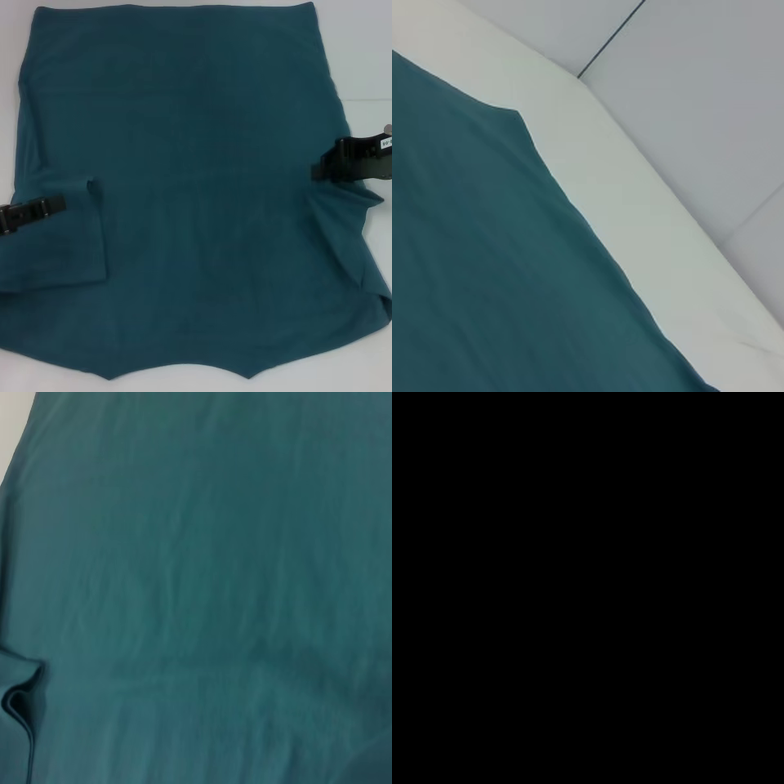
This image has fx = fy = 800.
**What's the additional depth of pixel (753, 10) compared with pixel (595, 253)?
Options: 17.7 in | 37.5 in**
17.7 in

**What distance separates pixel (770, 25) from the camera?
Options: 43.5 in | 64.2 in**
43.5 in

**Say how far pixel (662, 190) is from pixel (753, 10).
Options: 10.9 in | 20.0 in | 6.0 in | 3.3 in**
10.9 in

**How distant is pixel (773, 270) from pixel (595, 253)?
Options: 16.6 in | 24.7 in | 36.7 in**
16.6 in

